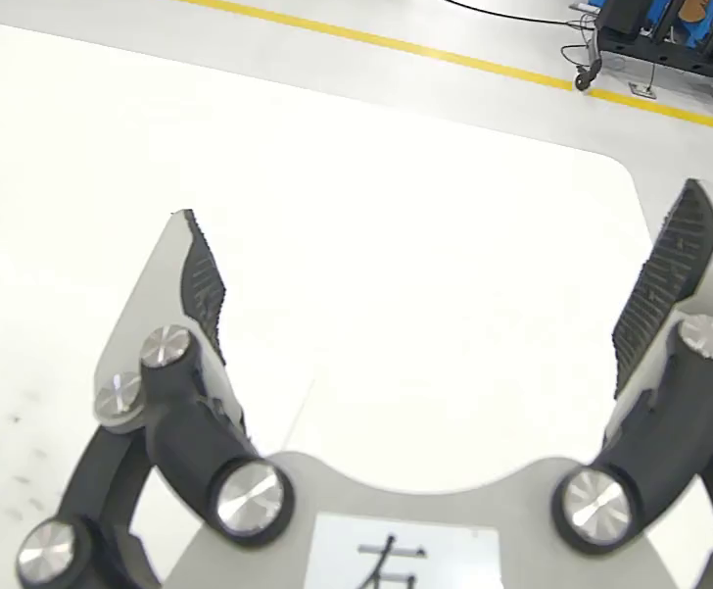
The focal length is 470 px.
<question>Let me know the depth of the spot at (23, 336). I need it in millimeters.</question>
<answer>331 millimeters</answer>
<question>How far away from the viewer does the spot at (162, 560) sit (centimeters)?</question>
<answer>27.1 centimeters</answer>
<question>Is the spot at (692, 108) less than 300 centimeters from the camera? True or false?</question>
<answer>True</answer>
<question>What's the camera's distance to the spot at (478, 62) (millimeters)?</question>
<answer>2019 millimeters</answer>
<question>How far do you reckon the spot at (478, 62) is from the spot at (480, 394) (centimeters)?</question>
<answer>210.4 centimeters</answer>
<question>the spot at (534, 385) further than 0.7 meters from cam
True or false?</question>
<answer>False</answer>
